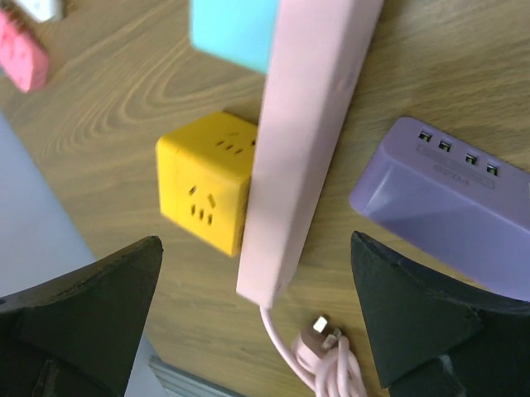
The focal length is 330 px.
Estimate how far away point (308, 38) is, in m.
0.123
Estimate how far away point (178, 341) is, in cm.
45.0
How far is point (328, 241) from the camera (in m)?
0.231
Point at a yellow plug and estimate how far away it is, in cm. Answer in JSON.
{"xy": [204, 159], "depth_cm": 17.4}
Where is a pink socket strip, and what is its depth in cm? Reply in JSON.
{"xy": [323, 37], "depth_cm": 12.0}
